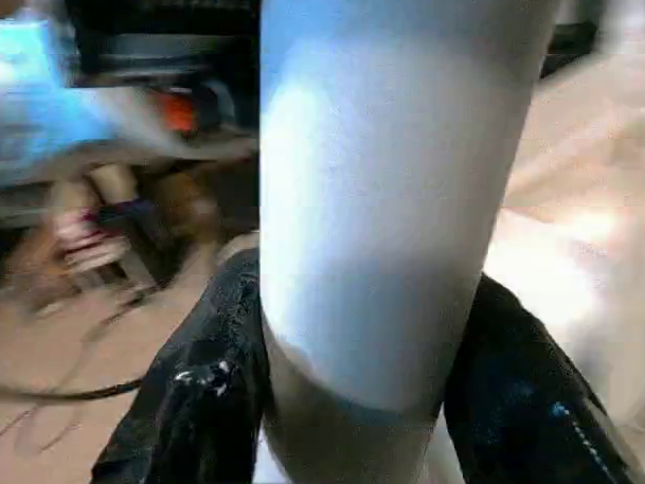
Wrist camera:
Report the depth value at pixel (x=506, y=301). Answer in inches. 3.2 in
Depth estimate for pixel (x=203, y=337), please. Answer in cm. 7.1 cm
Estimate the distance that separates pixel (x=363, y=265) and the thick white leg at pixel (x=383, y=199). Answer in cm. 1.1 cm
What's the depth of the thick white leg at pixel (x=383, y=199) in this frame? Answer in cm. 5.8 cm
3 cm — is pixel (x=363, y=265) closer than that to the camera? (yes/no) no
